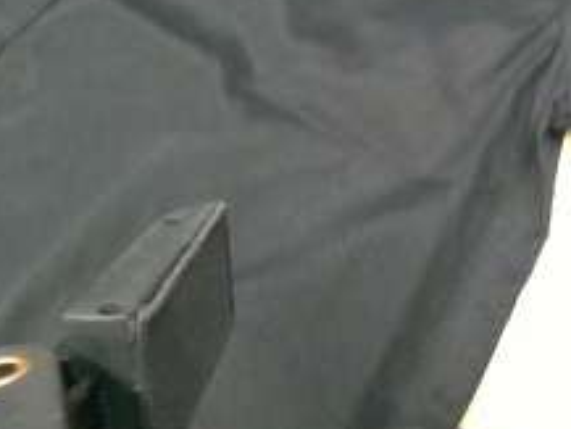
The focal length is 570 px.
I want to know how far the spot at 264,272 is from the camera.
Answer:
I'd estimate 17.6 cm.
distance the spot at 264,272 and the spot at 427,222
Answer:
Estimated: 5.3 cm.
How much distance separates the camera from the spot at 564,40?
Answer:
That's 20.1 cm.
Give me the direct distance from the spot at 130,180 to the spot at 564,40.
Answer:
The distance is about 16.5 cm.
